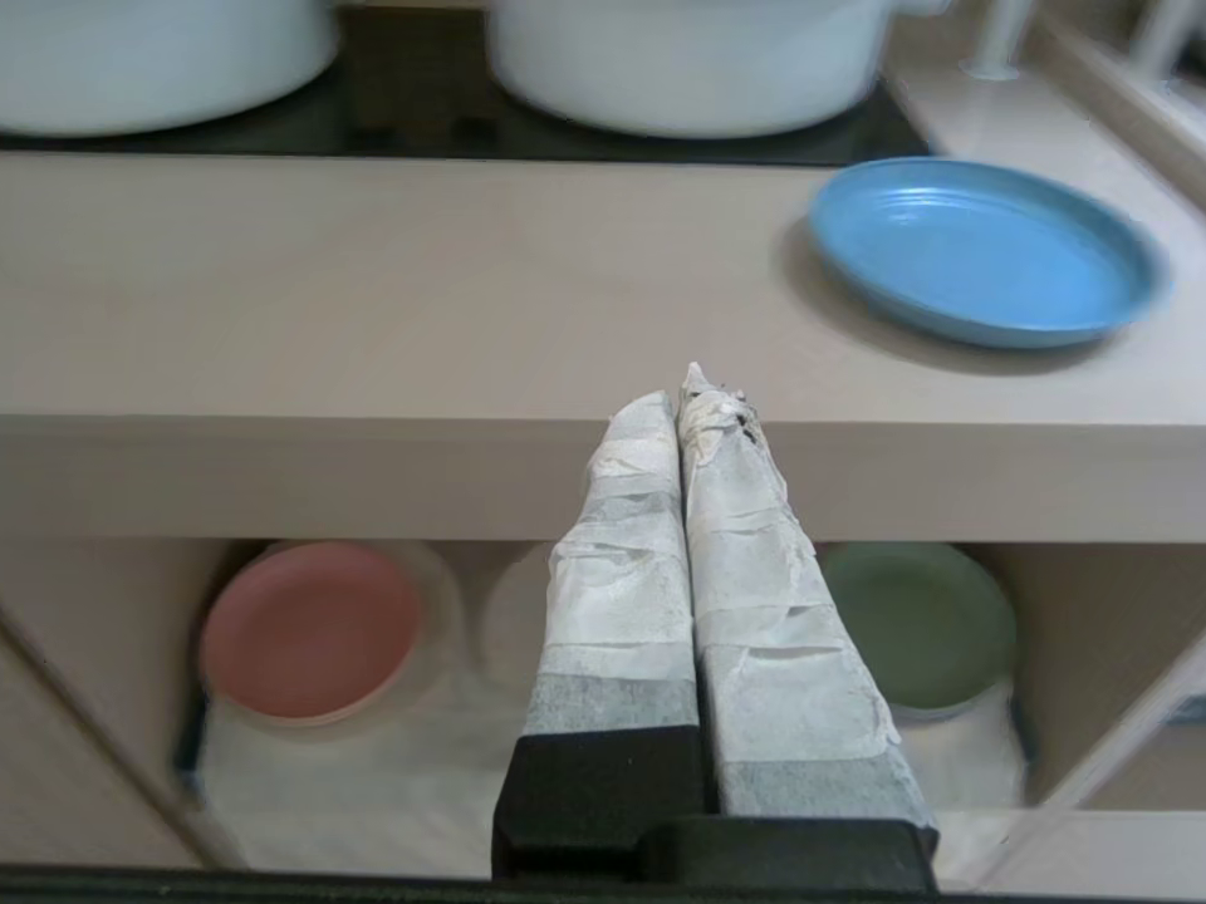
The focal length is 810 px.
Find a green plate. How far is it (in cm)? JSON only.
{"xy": [921, 623], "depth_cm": 76.1}
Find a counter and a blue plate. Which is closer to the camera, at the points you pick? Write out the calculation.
Counter: at (304, 327), depth ≈ 41.5 cm
Blue plate: at (984, 249), depth ≈ 48.7 cm
Depths: 41.5 < 48.7
Closer to the camera: counter
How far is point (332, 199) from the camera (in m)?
0.507
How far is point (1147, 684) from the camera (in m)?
0.606
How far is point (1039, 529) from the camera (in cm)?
43.7
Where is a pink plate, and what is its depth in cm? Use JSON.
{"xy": [310, 628], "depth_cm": 75.4}
